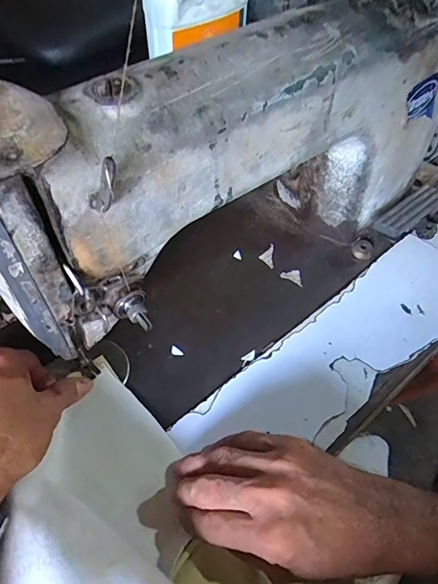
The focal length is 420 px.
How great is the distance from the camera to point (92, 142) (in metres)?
0.190

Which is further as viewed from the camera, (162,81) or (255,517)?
(255,517)

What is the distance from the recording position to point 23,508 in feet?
0.812

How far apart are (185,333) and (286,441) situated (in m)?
0.152

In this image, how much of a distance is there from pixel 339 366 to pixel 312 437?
0.074 m

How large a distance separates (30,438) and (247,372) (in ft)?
0.607

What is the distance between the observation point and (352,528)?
9.88 inches

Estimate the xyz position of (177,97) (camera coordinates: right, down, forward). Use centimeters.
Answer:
(-2.1, -9.6, 21.4)

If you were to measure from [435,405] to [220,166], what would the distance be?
3.862 feet

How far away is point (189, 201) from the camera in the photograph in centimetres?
24.4

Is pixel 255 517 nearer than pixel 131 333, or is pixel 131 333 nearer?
pixel 255 517

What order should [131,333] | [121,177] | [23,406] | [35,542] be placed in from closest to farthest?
1. [121,177]
2. [35,542]
3. [23,406]
4. [131,333]

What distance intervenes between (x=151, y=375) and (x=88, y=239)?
19.2 cm

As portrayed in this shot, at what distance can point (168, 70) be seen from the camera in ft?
0.721

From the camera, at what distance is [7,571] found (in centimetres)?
22.6

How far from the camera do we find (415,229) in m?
0.475

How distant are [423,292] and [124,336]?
30.2cm

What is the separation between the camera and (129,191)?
0.207 metres

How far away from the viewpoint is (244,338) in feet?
1.302

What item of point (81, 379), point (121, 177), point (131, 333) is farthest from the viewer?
point (131, 333)

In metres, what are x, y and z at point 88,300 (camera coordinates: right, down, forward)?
(-0.075, 0.005, 0.237)

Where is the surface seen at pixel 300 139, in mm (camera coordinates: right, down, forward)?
(53, -98, 279)

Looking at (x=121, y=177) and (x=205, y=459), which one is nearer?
(x=121, y=177)
